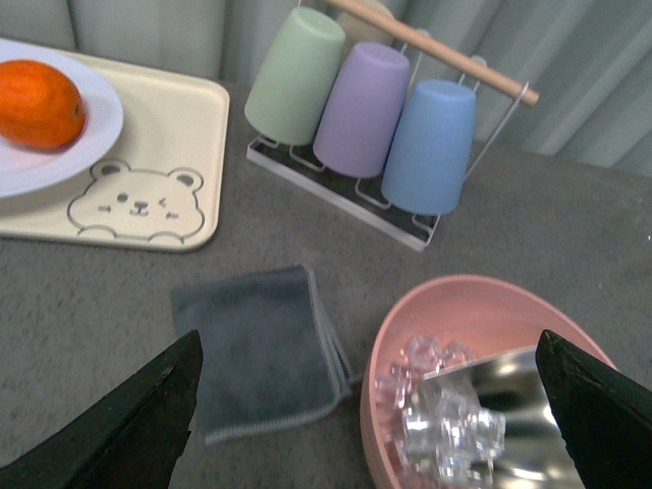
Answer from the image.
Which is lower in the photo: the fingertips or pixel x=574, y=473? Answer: Pixel x=574, y=473.
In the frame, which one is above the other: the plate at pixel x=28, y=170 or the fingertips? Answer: The plate at pixel x=28, y=170.
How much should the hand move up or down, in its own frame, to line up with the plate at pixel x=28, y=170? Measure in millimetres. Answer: Down: 45mm.
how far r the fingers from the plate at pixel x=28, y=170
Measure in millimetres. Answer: 374mm.
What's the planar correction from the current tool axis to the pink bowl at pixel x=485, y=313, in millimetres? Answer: Right: 120mm / down: 139mm.
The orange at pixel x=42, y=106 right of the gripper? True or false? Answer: False.
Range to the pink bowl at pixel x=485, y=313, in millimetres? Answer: 327mm.
